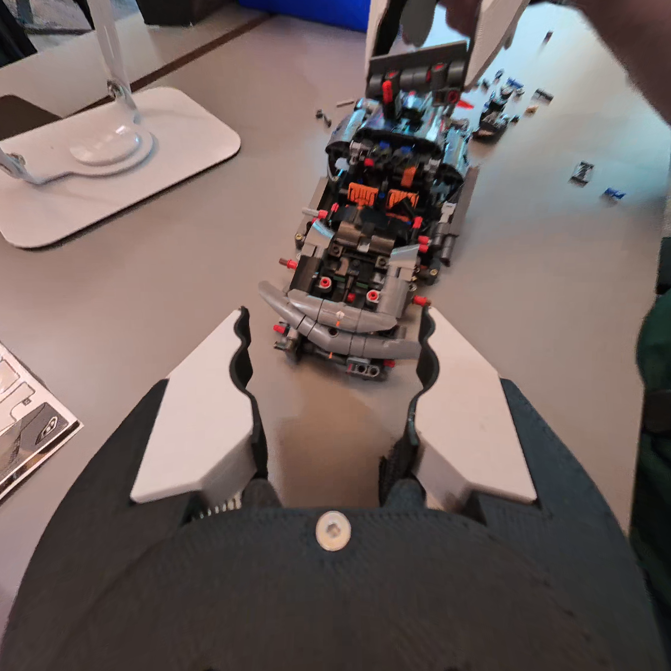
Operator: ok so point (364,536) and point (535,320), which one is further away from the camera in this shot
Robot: Point (535,320).
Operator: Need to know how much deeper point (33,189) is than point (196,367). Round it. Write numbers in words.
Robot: Seventeen centimetres.
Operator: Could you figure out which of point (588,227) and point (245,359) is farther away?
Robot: Point (588,227).
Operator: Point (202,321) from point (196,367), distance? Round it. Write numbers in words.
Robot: Thirteen centimetres.
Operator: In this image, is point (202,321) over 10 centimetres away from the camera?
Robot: Yes.
